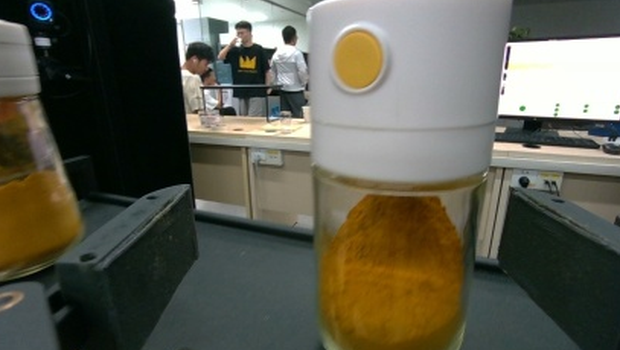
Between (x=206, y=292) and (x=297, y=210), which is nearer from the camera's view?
(x=206, y=292)

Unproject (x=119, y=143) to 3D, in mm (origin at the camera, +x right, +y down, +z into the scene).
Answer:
(-732, -120, 1281)

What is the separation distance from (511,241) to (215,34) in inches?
219.39

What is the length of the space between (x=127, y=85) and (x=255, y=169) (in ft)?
2.183

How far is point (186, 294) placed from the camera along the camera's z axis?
0.556 feet

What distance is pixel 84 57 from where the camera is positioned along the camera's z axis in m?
1.165

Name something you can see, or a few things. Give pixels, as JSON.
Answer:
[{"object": "jar", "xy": [399, 181]}]

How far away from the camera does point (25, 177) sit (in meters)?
0.161

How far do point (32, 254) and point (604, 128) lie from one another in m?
2.279

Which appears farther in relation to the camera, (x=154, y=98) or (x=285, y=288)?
(x=154, y=98)

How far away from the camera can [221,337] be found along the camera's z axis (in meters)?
0.144

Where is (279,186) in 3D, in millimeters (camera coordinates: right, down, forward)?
(-148, 56, 1626)

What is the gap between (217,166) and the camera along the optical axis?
1726 millimetres

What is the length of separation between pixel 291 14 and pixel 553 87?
184.22 inches

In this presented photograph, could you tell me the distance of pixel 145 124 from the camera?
1275 millimetres

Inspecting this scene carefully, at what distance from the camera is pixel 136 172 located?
4.383ft

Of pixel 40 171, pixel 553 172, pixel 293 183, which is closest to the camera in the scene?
pixel 40 171

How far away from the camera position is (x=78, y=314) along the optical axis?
61mm
